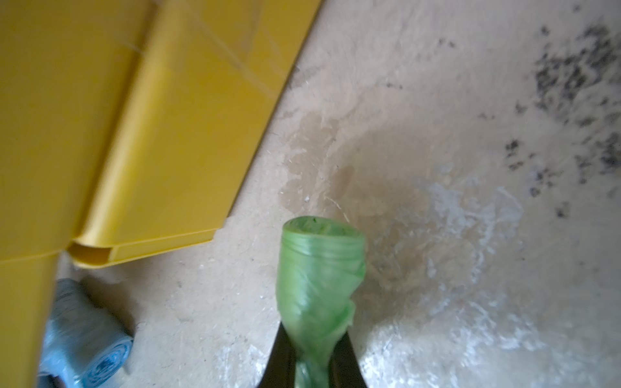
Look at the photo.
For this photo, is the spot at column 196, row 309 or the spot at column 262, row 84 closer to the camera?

The spot at column 262, row 84

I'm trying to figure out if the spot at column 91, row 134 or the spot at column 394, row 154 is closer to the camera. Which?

The spot at column 91, row 134

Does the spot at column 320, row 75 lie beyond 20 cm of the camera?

No

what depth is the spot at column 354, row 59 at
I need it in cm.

About 12.4 cm

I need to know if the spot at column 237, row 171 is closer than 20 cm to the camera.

Yes

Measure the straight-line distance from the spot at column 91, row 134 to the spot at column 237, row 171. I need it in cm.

About 6.9 cm

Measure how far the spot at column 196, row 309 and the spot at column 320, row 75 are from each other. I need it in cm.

About 17.3 cm

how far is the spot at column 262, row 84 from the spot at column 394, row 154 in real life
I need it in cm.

About 7.8 cm

